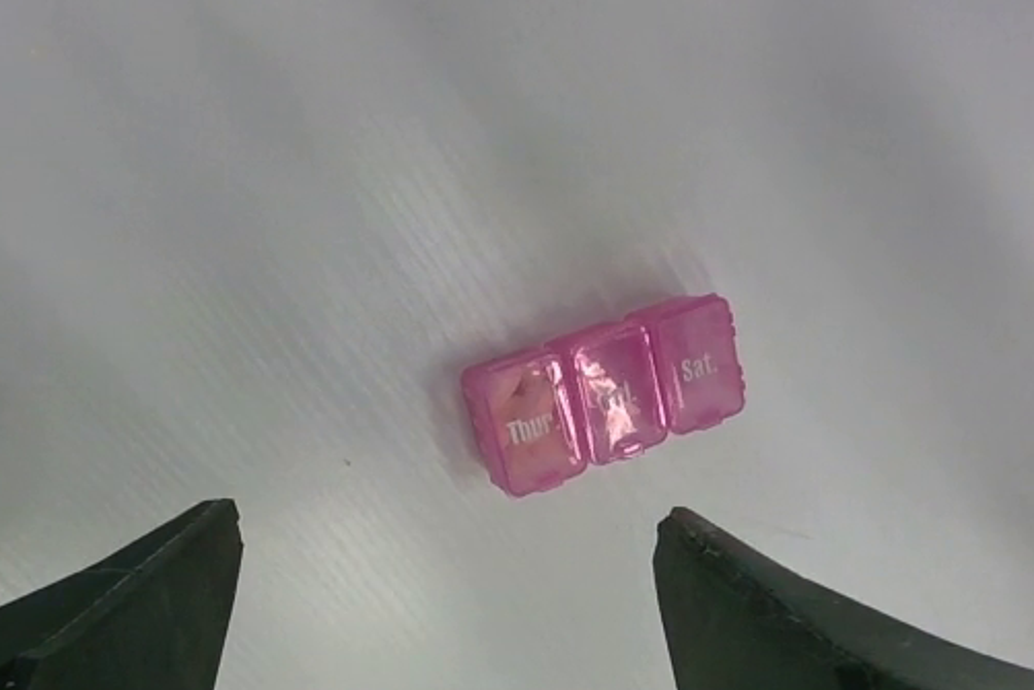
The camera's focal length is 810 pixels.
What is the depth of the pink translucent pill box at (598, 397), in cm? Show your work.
Actual size ≈ 8.7 cm
Endpoints: (476, 439), (737, 350)
Size in pixels = √((737 − 476)² + (439 − 350)²) = 276 px
Depth = focal length × actual size / size in pixels = 810 × 8.7 / 276 = 25.5 cm
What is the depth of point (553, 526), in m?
0.266
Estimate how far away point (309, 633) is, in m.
0.247
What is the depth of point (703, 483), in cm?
28.1
